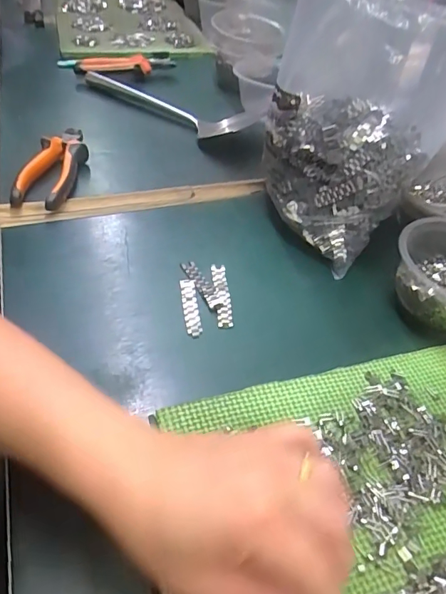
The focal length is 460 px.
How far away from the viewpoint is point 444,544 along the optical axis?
0.281m

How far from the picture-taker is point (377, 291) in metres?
0.460

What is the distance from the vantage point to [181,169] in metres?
0.569

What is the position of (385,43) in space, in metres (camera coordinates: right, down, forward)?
(0.163, -0.255, 0.462)

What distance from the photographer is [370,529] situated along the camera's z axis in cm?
27.9

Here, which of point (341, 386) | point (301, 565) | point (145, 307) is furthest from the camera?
point (145, 307)

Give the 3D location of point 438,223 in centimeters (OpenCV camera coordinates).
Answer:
(20.4, -6.9, 43.4)

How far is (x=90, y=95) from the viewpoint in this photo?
2.275ft

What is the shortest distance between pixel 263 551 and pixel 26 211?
1.338 feet

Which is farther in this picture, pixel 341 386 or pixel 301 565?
pixel 341 386

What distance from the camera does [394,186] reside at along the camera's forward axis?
1.419ft

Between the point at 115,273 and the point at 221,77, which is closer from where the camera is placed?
the point at 115,273

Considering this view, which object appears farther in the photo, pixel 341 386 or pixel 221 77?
pixel 221 77

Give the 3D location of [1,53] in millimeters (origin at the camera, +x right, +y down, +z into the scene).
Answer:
(-371, -409, 771)

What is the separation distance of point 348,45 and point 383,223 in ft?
0.589

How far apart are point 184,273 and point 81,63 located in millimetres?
502

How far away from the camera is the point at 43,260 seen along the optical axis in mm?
436

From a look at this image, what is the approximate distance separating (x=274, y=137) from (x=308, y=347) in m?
0.209

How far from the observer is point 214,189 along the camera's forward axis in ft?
1.776

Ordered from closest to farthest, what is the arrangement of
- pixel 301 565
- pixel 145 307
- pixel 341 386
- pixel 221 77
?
pixel 301 565, pixel 341 386, pixel 145 307, pixel 221 77

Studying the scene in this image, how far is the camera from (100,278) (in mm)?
420

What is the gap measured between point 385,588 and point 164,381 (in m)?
0.193

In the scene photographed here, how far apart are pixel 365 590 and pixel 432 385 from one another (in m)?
0.164
